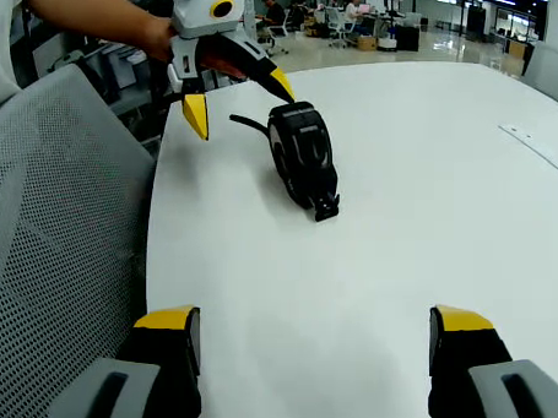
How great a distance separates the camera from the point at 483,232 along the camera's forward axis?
0.648 ft

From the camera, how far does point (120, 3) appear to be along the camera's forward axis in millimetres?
212

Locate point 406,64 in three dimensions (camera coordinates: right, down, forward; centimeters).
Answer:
(38.3, -44.1, 63.7)

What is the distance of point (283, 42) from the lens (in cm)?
433.3

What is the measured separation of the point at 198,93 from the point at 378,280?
0.814ft

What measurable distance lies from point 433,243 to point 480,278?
5.6 centimetres

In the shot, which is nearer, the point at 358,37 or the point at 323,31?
the point at 358,37

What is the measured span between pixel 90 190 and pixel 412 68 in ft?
2.63

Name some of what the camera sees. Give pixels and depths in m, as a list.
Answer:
- tape measure (305, 156): 0.220 m

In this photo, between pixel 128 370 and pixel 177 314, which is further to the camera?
pixel 177 314

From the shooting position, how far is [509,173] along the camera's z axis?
248 millimetres

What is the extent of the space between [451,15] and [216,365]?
6.87 meters

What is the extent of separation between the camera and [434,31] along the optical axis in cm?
400.6

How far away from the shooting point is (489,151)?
287mm

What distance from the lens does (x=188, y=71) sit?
0.24 metres

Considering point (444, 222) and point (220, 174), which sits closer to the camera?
point (444, 222)

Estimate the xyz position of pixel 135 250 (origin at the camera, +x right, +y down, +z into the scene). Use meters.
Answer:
(-0.162, 0.049, 0.260)

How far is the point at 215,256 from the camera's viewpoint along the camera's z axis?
0.741 feet
